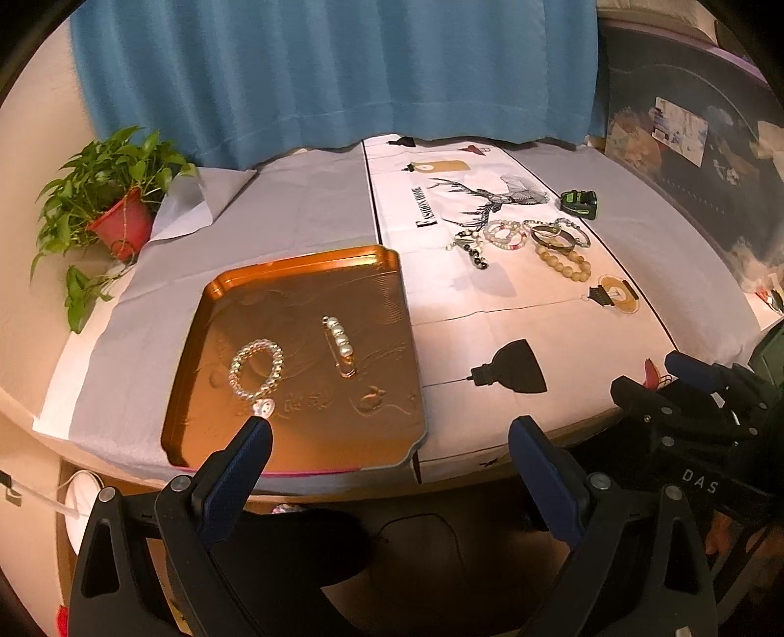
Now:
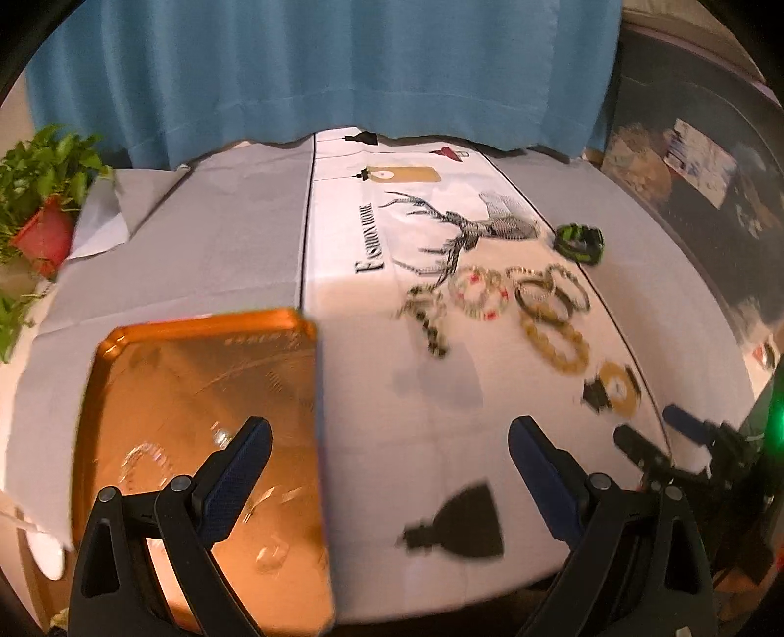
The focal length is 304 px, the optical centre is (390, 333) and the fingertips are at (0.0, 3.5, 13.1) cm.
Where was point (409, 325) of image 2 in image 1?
[459, 252]
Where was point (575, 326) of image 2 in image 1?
[578, 252]
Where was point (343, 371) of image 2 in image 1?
[415, 279]
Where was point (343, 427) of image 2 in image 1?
[421, 310]
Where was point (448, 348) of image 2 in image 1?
[488, 264]
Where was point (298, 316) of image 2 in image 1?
[383, 249]
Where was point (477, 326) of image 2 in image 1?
[506, 252]
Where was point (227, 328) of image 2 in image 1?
[328, 261]
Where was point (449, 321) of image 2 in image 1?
[486, 250]
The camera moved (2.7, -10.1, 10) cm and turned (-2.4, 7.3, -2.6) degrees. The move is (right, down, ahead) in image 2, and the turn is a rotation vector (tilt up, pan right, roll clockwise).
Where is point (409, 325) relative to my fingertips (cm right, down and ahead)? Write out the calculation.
Same point in image 1: (459, 252)
Lens distortion: small
Without the rotation = (459, 252) rotated by (2.4, -7.3, 2.6) degrees = (424, 242)
Disparity in y = 242 - 325 = -83 px
Pixels from centre = 242 - 333 = -91 px
Depth = (focal length * move down - pixels from centre * move ahead) / disparity = (304 * (-10.1) - (-91) * 10) / (-83) = (-3070.4 - (-910)) / (-83) = -2160.4 / (-83) = 26.0 cm
Right of the camera = (x - centre x) * depth / focal length = (409 - 390) * 26.0 / 304 = 1.6 cm
Down from the camera = (y - centre y) * depth / focal length = (325 - 333) * 26.0 / 304 = -0.7 cm
From the fingertips = (right, down, depth) - fingertips = (1.6, -0.7, 26.0) - (0.0, 3.5, 13.1) = (1.6, -4.2, 12.9) cm
Would the fingertips close on that exact spot? no
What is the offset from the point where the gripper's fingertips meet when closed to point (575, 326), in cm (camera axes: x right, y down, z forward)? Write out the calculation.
Same point in image 1: (578, 252)
Lens distortion: too large to triangulate
Estimated depth: about 26.1 cm
Right of the camera: about 18.4 cm
Down from the camera: about -0.7 cm
From the fingertips = (right, down, depth) - fingertips = (18.4, -0.7, 26.1) - (0.0, 3.5, 13.1) = (18.4, -4.2, 13.0) cm
Would the fingertips close on that exact spot? no
